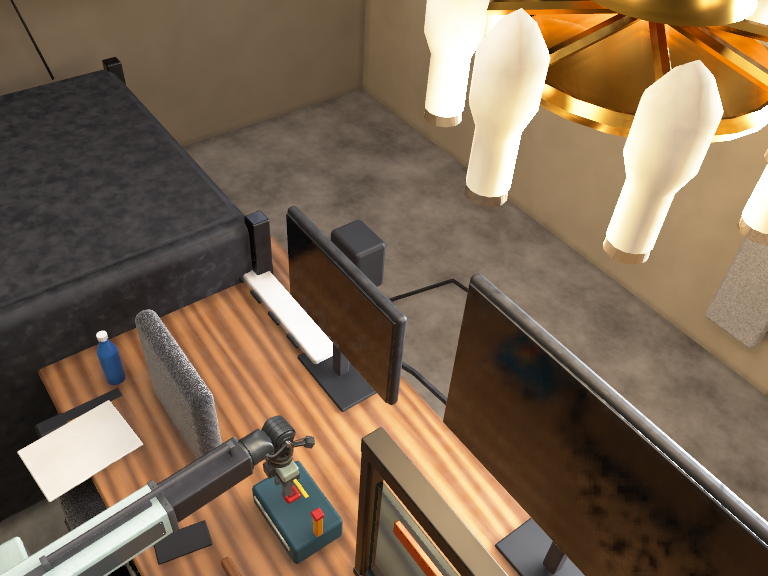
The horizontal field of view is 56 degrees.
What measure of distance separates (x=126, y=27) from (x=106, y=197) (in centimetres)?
173.8

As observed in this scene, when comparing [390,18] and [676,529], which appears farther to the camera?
[390,18]

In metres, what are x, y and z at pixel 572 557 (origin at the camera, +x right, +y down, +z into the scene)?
(0.484, 0.692, 1.854)

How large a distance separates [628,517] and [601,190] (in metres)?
2.46

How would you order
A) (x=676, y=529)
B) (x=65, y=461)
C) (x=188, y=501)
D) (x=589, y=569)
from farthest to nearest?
(x=65, y=461), (x=589, y=569), (x=188, y=501), (x=676, y=529)

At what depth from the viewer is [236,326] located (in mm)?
2593

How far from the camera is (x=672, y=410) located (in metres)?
3.33

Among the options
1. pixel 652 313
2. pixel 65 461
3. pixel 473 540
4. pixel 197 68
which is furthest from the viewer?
pixel 197 68

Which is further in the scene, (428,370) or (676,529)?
(428,370)

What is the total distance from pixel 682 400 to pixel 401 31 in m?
2.80

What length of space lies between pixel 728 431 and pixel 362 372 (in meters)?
1.96

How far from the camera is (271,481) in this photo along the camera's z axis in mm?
2064

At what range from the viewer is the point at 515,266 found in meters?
3.97

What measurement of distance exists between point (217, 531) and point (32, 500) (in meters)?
1.16

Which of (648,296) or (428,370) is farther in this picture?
(648,296)

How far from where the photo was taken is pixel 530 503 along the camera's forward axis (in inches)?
75.59

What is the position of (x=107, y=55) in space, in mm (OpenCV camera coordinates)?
(-1515, -1274, 3958)

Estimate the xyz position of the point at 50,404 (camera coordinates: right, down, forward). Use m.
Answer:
(-1.171, 0.409, 2.536)

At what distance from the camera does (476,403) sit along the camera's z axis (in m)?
1.95

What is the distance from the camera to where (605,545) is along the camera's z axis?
5.616ft

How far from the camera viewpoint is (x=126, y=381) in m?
2.40

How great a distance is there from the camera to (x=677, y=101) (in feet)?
2.83

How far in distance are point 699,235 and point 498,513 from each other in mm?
1915
